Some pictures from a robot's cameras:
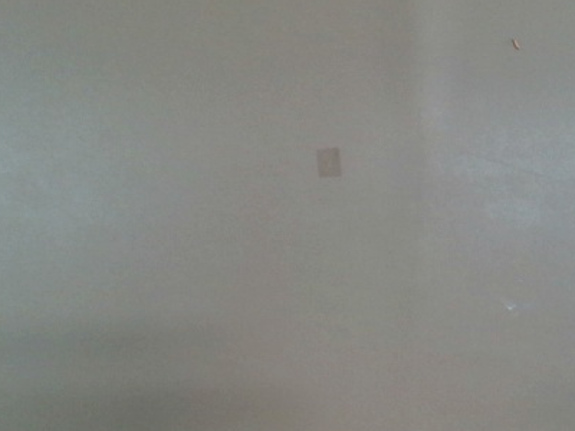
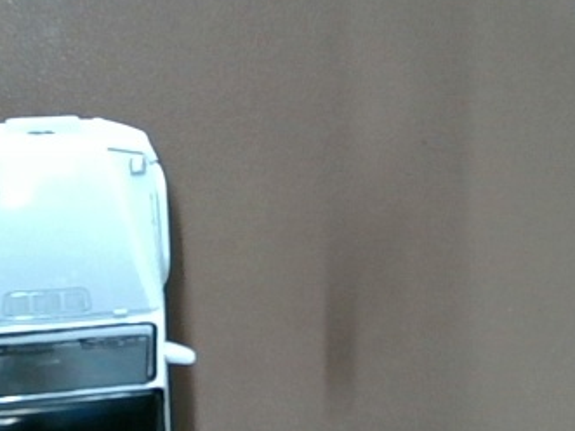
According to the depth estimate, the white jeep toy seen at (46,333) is 127 mm from the camera.
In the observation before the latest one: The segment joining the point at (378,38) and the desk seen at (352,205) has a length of 174 mm.
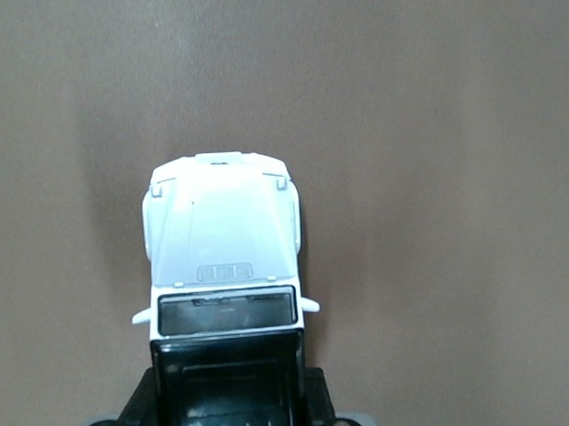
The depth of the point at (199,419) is 119 mm.
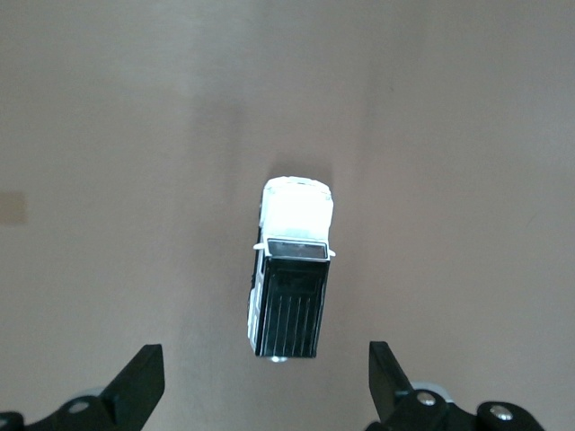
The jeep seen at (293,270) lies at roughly 232 mm from the camera.
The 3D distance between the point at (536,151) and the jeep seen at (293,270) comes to 237 mm.
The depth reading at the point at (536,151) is 295 mm.
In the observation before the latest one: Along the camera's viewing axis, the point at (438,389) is 177 mm out.
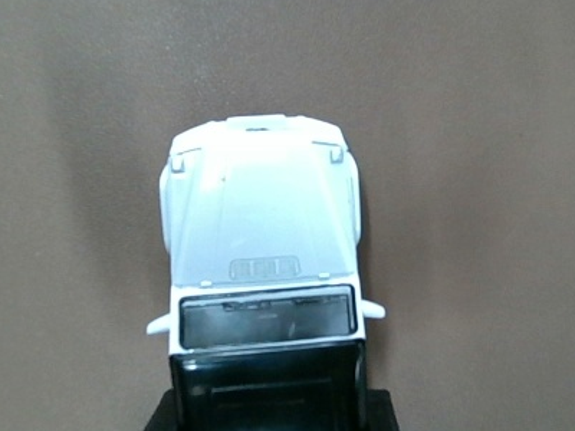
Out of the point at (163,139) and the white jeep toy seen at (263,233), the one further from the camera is the point at (163,139).
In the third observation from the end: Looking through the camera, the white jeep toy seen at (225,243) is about 132 mm away.
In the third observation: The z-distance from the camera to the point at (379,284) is 171 mm.
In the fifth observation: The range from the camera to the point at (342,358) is 124 mm.
